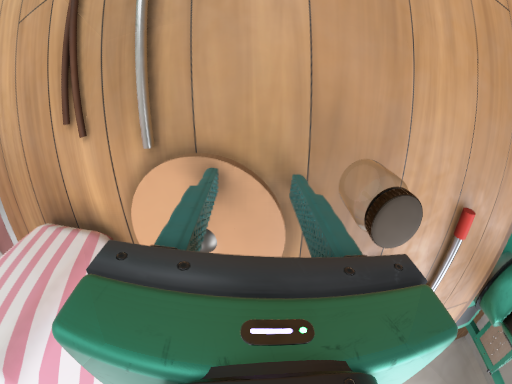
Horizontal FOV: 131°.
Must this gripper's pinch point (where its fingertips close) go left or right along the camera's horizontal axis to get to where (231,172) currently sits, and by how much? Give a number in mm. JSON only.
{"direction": "left", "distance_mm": 21}

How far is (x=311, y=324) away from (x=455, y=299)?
1.666 feet

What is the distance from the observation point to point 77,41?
163 millimetres

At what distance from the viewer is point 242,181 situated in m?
0.207

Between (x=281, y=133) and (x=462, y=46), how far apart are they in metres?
0.250

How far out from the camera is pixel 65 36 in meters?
0.150

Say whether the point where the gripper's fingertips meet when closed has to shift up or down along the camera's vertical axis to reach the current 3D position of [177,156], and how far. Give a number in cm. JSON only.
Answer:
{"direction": "up", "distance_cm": 2.7}

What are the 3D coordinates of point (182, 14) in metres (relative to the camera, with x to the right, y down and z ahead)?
(-0.070, -0.169, 0.158)

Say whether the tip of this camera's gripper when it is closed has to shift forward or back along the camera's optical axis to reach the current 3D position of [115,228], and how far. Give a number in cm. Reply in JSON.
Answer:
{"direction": "forward", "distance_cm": 5.3}

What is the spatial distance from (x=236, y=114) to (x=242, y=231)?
0.115 meters

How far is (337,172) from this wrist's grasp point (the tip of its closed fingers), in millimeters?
83

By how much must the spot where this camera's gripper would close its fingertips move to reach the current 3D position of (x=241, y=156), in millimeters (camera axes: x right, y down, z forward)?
(-13, -26, 4)

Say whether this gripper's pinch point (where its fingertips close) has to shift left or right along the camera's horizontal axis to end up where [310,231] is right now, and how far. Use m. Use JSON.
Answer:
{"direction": "right", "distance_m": 0.036}

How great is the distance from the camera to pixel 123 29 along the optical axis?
16.2 cm

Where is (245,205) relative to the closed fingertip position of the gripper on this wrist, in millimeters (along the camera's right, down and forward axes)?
(-9, 21, 7)

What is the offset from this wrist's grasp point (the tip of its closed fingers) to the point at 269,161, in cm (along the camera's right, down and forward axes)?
(1.4, -2.1, 0.5)

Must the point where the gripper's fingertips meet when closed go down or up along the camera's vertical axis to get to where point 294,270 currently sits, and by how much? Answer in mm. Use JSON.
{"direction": "down", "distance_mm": 35}

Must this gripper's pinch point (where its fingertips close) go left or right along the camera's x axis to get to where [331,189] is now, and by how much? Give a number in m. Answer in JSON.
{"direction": "right", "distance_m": 0.078}

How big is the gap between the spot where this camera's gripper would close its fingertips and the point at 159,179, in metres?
0.096

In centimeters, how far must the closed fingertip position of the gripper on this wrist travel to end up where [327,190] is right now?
7.6
